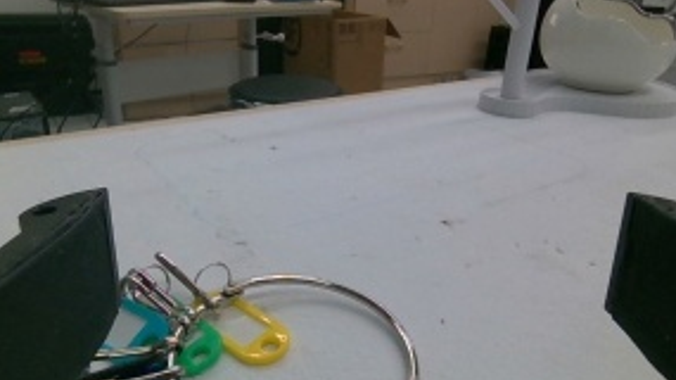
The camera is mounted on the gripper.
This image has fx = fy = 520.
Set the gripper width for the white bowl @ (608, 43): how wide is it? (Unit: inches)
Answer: 4.9 inches, roughly.
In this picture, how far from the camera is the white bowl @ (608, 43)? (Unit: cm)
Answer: Somewhere near 51.0 centimetres.
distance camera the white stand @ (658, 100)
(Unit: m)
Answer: 0.515 metres.
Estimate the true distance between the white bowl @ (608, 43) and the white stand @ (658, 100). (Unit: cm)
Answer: Approximately 7.8 centimetres.
